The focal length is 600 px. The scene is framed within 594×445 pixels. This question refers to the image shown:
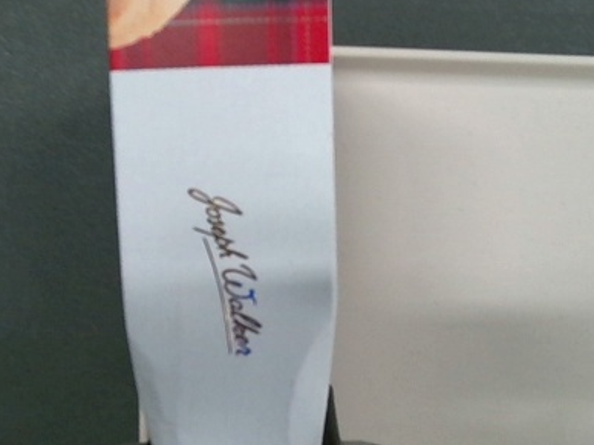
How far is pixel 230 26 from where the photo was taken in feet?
0.285

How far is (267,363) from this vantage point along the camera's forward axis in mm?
98

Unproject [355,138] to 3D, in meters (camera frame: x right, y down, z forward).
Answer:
(0.021, -0.030, 0.213)

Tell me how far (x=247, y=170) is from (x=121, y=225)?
0.068 feet

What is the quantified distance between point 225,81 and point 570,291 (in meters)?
0.181

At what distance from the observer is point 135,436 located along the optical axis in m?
0.214

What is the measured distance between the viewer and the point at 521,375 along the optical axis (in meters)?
0.223

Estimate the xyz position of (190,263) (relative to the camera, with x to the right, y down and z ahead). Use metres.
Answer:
(-0.017, 0.006, 0.093)

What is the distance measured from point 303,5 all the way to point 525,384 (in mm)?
185

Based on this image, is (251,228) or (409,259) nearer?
(251,228)

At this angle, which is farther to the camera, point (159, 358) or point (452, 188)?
point (452, 188)

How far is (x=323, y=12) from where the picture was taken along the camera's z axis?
88 mm

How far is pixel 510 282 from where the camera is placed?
221 mm

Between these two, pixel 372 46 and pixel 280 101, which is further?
pixel 372 46

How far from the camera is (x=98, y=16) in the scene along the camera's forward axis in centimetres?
20.6

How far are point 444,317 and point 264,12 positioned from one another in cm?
15.9

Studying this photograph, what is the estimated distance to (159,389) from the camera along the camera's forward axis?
0.322ft
